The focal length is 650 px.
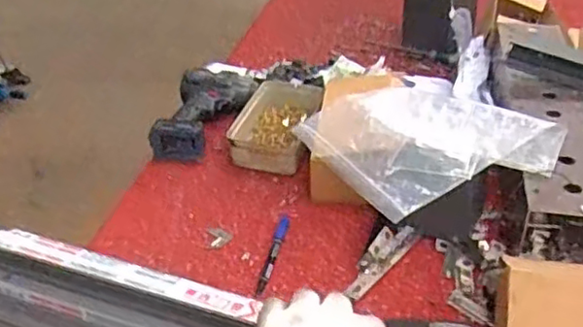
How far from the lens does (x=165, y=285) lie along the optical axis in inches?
24.80

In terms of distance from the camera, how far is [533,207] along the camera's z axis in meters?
0.653

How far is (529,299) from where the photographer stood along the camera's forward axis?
1.823 ft

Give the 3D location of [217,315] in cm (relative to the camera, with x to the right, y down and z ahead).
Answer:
(-6.8, 14.0, 59.1)

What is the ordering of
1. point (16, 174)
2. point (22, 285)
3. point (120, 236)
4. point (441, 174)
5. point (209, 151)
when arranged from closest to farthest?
point (22, 285) < point (441, 174) < point (120, 236) < point (209, 151) < point (16, 174)

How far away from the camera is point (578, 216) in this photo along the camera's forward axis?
2.130ft

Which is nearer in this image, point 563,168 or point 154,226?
point 563,168

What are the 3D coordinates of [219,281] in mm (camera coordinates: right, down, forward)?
(-79, 130, 705)

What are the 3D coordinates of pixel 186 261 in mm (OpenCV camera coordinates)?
(-119, 111, 730)

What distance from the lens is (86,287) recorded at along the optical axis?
0.611 metres

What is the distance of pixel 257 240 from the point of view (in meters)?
0.751

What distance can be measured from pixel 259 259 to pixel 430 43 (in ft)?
1.639

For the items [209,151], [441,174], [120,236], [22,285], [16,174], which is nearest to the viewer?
[22,285]

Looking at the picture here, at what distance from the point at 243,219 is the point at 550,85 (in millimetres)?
414

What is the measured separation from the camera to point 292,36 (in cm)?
112.8

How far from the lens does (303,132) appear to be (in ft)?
2.696

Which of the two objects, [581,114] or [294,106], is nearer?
[581,114]

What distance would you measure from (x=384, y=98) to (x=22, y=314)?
47.8 cm

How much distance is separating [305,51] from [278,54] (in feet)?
0.153

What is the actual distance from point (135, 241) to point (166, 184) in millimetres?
93

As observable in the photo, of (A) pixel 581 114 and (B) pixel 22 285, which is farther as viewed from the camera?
(A) pixel 581 114

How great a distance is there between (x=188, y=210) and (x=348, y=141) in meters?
0.211

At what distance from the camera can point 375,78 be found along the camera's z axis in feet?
2.877
